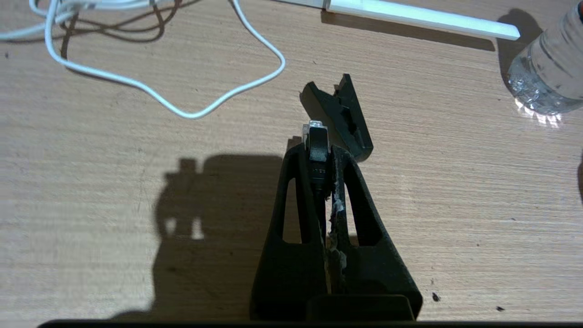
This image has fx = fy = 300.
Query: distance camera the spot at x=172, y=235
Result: 15.4 cm
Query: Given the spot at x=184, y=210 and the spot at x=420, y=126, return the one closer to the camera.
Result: the spot at x=184, y=210
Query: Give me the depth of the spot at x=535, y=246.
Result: 19.2 cm
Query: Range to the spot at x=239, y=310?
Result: 14.4 cm
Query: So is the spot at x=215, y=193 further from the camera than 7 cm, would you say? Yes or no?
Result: yes
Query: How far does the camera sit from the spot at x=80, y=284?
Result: 14.0 cm
